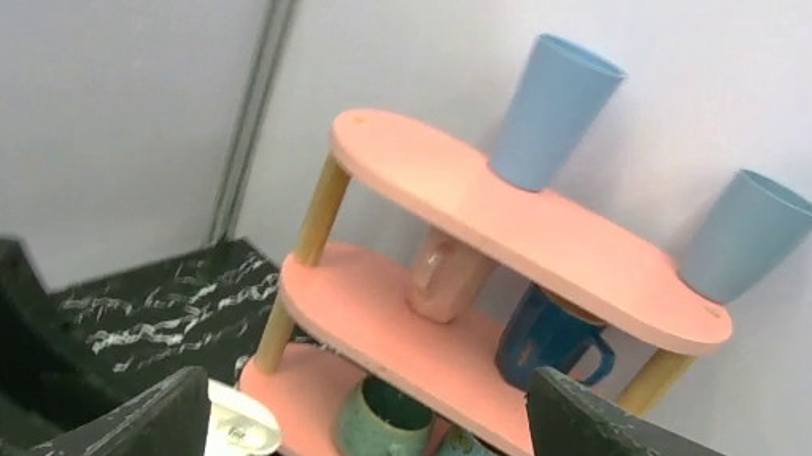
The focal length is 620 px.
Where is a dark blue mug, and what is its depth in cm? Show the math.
Position in the image: (549, 332)
Edge pixels: (506, 326), (605, 376)
Apparent span = √((605 - 506)² + (376 - 326)²) = 111 px
True span ≈ 10.9 cm
Distance = focal length · true span / apparent span = 620 · 10.9 / 111 = 60.9 cm
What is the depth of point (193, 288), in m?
0.88
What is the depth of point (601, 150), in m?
0.64
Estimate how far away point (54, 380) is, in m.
0.23
